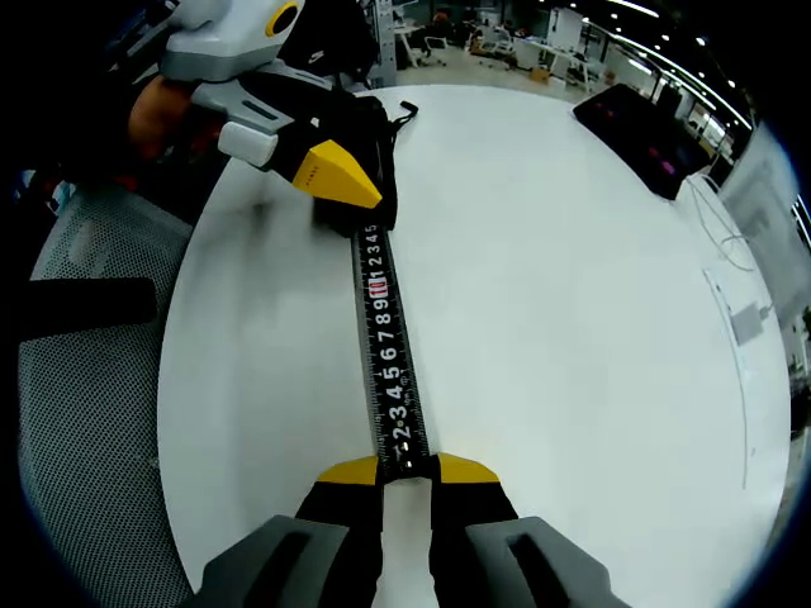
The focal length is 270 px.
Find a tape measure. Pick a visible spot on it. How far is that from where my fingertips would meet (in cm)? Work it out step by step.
Where the fingertips would meet: at (416, 445), depth ≈ 12.5 cm
Tape measure: at (395, 412), depth ≈ 11.5 cm
Ahead = object depth - fingertip depth = 11.5 - 12.5 = -1.0 cm
Right of the fingertips ≈ -1.0 cm
Down from the fingertips ≈ -2.2 cm
Total distance = sqrt(ahead^2 + right^2 + down^2) = sqrt((-1.0)^2 + (-1.0)^2 + (-2.2)^2) = 2.6 cm
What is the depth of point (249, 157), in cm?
10.7
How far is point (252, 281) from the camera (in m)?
0.17
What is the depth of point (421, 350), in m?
0.15
